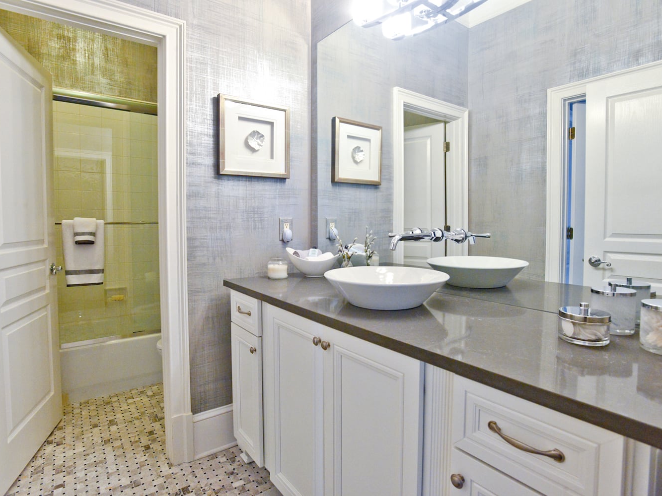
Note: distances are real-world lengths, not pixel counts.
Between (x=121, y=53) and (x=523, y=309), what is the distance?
10.1ft

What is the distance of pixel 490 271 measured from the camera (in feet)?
4.28

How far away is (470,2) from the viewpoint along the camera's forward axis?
1.36 m

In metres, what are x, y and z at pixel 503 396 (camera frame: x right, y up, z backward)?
(0.31, -0.27, -0.70)

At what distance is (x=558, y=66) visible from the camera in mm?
1105

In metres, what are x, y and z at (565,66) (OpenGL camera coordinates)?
(0.65, 0.51, -1.09)

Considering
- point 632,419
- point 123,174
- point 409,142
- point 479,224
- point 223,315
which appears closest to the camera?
point 632,419

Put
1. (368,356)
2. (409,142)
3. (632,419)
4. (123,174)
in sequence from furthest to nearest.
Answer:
(123,174)
(409,142)
(368,356)
(632,419)

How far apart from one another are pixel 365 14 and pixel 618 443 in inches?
74.1

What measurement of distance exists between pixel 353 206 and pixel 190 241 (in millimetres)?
786

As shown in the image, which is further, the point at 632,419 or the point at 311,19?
the point at 311,19

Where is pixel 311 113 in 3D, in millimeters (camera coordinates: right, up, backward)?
(-103, 712, -2046)

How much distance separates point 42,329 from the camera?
6.15 ft

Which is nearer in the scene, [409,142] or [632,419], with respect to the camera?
[632,419]

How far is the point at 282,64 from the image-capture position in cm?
196

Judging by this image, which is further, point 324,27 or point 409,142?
point 324,27

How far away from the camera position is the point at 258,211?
1.90 m

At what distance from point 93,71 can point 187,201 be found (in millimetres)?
1756

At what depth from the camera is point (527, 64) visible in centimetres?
118

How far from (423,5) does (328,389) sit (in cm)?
151

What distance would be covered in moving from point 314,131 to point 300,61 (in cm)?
37

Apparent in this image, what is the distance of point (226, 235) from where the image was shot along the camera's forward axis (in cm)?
182

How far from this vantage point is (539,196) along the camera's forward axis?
1.17 m
